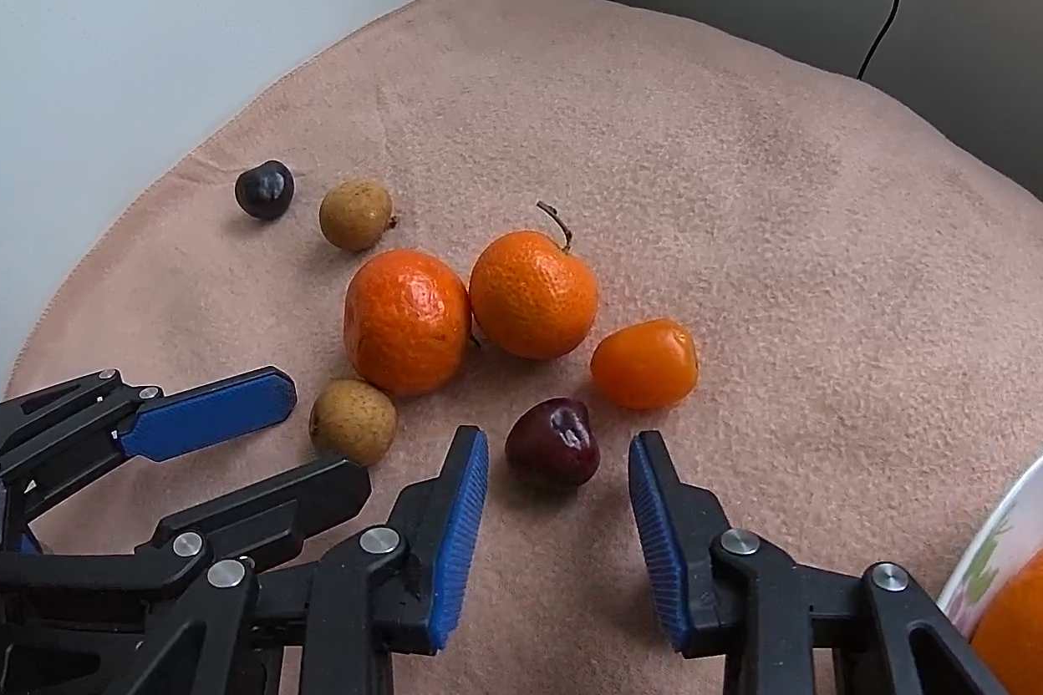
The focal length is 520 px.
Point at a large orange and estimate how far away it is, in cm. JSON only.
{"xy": [407, 308], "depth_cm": 13.0}
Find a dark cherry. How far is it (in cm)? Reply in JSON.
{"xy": [263, 191], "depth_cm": 19.6}
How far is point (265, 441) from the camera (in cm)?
14.6
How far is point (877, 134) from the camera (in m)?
0.182
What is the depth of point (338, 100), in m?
0.246
